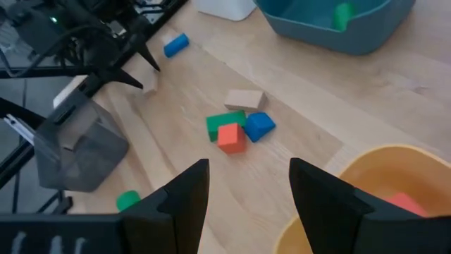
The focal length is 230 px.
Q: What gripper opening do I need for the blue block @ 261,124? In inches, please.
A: Roughly 1.5 in.
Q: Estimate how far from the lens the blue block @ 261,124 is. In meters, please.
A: Roughly 0.307 m.
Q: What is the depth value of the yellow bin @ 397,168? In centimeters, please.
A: Roughly 18.6 cm.
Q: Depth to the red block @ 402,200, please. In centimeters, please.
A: Roughly 17.1 cm.
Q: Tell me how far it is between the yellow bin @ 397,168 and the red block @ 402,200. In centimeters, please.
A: Roughly 2.7 cm.
